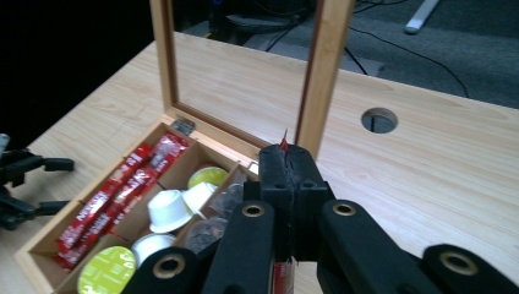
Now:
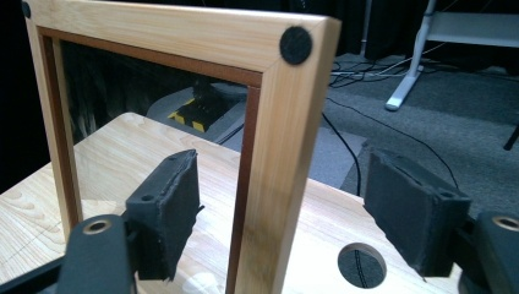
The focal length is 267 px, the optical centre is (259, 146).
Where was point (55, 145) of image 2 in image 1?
[161, 22]
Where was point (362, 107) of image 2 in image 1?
[381, 32]
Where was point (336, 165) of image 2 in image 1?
hidden
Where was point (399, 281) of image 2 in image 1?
[407, 127]
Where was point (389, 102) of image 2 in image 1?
[409, 25]
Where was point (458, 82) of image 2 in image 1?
out of view
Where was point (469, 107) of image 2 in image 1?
[494, 24]
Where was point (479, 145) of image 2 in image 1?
[498, 62]
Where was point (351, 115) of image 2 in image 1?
[369, 41]
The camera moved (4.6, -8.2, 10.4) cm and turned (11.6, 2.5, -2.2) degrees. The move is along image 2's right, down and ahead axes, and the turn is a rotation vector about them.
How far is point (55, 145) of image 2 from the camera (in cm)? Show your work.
Match in image 1: (161, 22)
Lens distortion: small
Corrected for the turn = (161, 22) rotated by (-11.6, -2.5, 2.2) degrees = (159, 78)
Shift in x = 159 - 55 = 104 px
Pixels from centre = 159 - 259 = -100 px
Depth = (focal length * move right - pixels from centre * move ahead) / shift = (267 * 4.6 - (-100) * 10.4) / 104 = (1228.2 - (-1040)) / 104 = 2268.2 / 104 = 21.8 cm
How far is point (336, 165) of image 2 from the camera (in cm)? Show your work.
Match in image 1: hidden, so can't triangulate
Depth by eye ~ 125.2 cm
